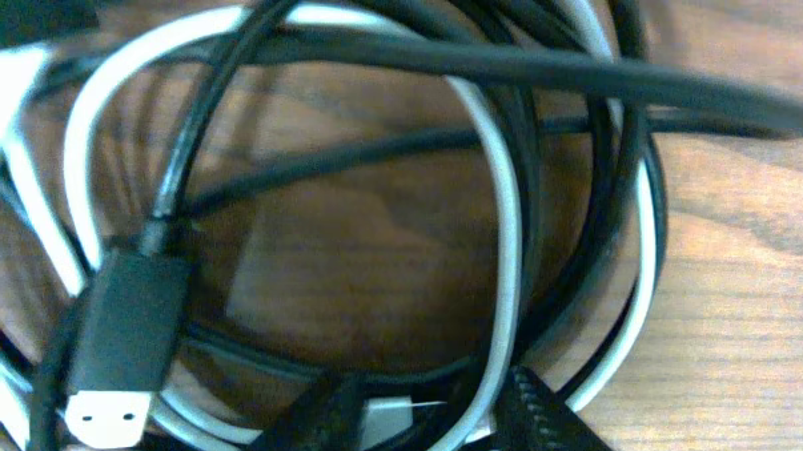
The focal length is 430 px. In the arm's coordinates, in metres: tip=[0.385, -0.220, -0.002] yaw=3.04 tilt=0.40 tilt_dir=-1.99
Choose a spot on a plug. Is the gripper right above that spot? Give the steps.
Plug: pixel (135, 307)
Spot straight below the gripper: (424, 392)
Gap right in the picture ~ -0.051 m
Gap up in the picture ~ 0.024 m
Picture right, in the arm's axes = (cos(yaw), sin(yaw)) = (cos(3.04), sin(3.04)) = (-0.995, 0.101)
Picture up, in the arm's axes = (-sin(yaw), cos(yaw)) = (-0.101, -0.995)
Move = gap right * picture right + gap up * picture up = -0.051 * (-0.995, 0.101) + 0.024 * (-0.101, -0.995) = (0.048, -0.029) m
Target = tip + move = (0.385, -0.220) + (0.048, -0.029) = (0.433, -0.249) m
Distance to move = sqrt(0.048**2 + (-0.029)**2) = 0.056 m
Lined up (within 0.02 m)? 0.056 >= 0.02, so no
